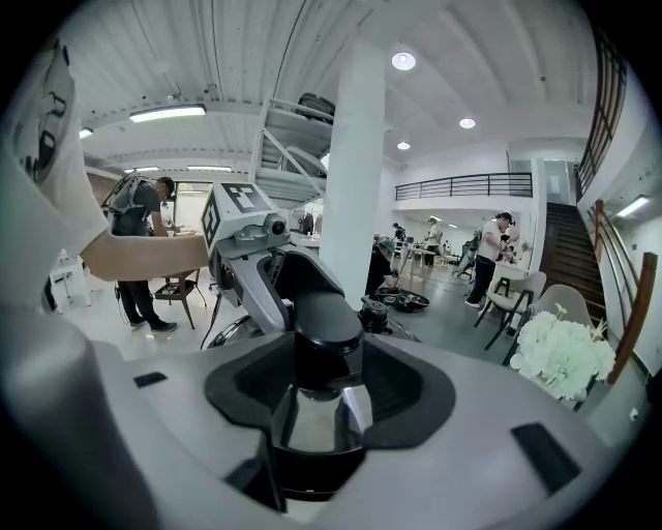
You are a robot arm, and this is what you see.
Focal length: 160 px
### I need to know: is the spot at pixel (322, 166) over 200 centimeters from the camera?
Nope.

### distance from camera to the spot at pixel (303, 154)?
96.8 centimeters.

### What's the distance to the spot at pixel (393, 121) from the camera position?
407.9 centimeters.

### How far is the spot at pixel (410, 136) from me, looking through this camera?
467.9 centimeters.

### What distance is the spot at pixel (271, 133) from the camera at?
100.0 centimeters.

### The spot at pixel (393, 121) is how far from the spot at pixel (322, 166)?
544.5 centimeters.

